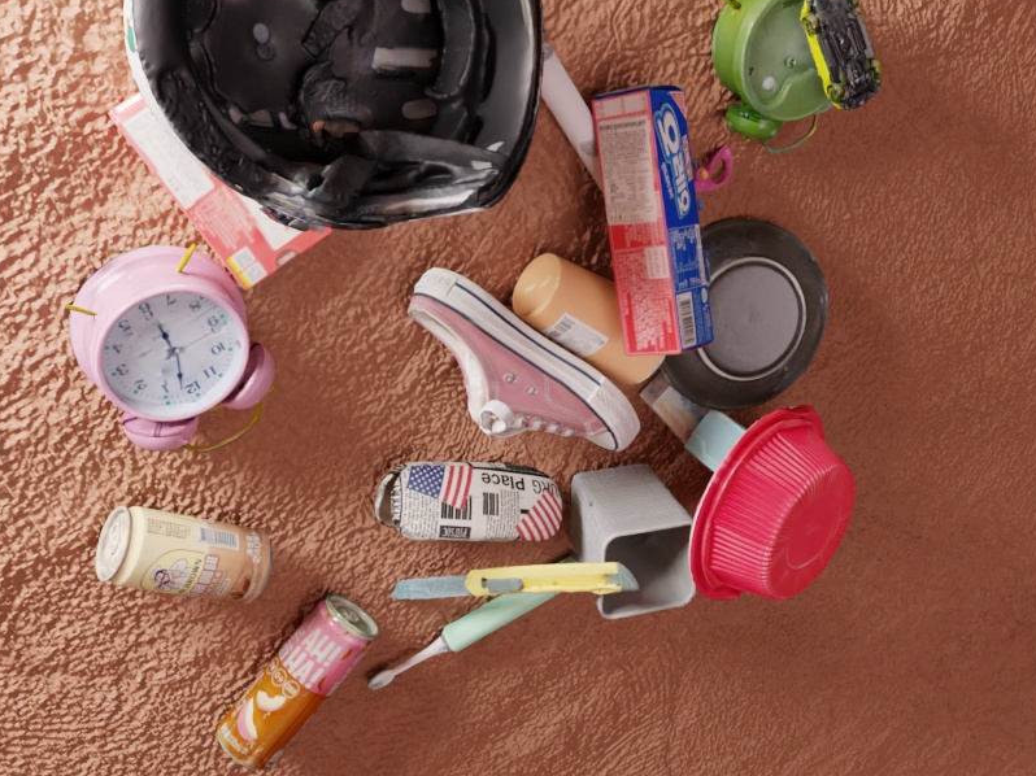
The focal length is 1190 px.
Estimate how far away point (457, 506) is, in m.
0.963
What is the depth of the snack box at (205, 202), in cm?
80.9
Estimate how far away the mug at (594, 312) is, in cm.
98.7
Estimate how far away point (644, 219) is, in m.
0.907
